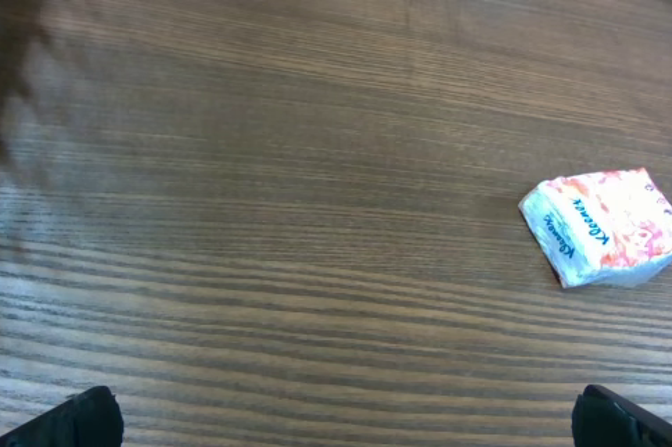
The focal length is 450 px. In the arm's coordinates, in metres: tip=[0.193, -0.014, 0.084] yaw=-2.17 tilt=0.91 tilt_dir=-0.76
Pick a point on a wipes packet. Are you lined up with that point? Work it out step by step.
Wipes packet: at (603, 220)
Spot straight below the gripper: (301, 433)
Offset right in the image ~ 0.144 m
Offset up in the image ~ 0.101 m
Image right, in the arm's axes = (cos(yaw), sin(yaw)) = (cos(-2.17), sin(-2.17)) = (-0.564, -0.826)
Image up, in the arm's axes = (-sin(yaw), cos(yaw)) = (0.826, -0.564)
Move = offset right * image right + offset up * image up = 0.144 * (-0.564, -0.826) + 0.101 * (0.826, -0.564) = (0.002, -0.176) m
New position = tip + move = (0.193, -0.014) + (0.002, -0.176) = (0.195, -0.190) m
Distance to move = sqrt(0.002**2 + (-0.176)**2) = 0.176 m
Lined up (within 0.02 m)? 0.176 >= 0.02, so no
